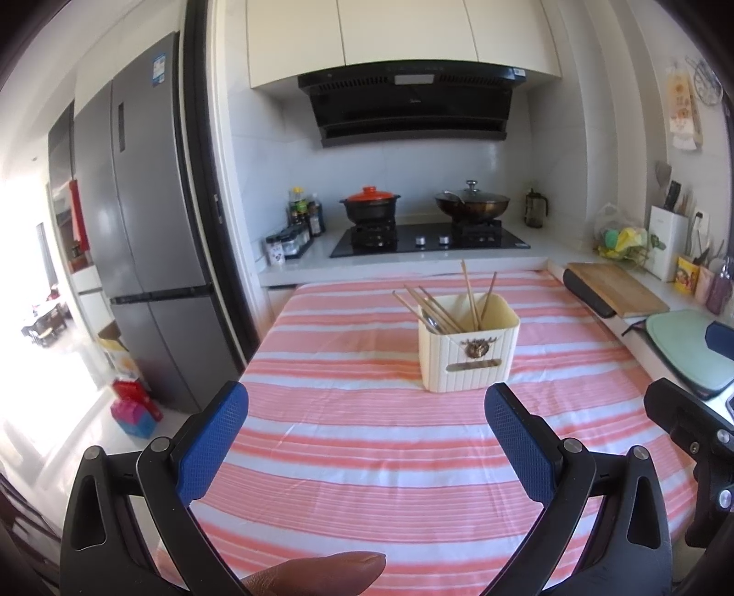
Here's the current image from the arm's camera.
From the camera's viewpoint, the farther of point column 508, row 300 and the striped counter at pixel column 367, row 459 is point column 508, row 300.
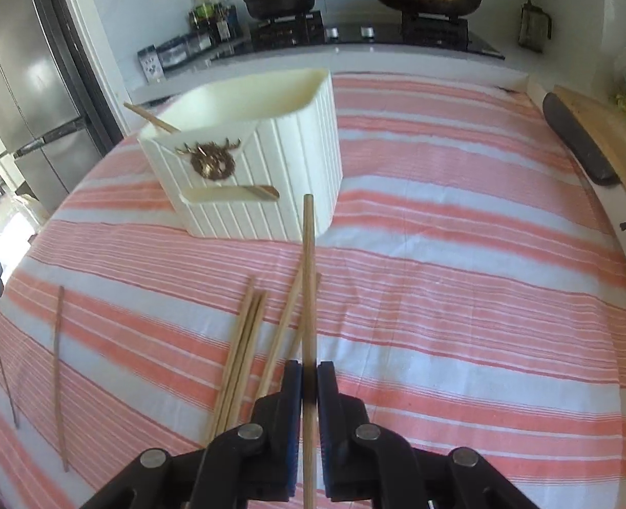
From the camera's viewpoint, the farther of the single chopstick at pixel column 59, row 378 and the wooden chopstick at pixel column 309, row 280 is the single chopstick.
